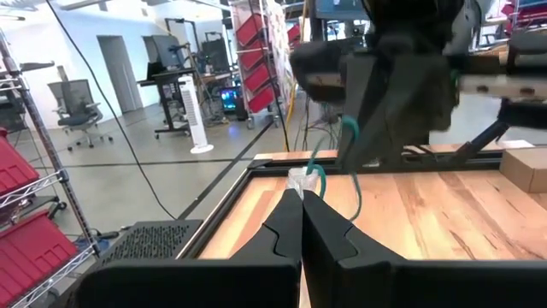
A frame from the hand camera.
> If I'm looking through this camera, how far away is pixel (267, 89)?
Approx. 3845 mm.
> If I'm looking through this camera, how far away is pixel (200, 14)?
Approx. 4735 mm.
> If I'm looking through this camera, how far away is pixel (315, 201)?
Approx. 94 mm.
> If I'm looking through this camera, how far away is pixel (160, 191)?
Approx. 2555 mm.
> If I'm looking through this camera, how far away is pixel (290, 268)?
Approx. 35 mm.
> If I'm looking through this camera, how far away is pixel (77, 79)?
Approx. 4550 mm.
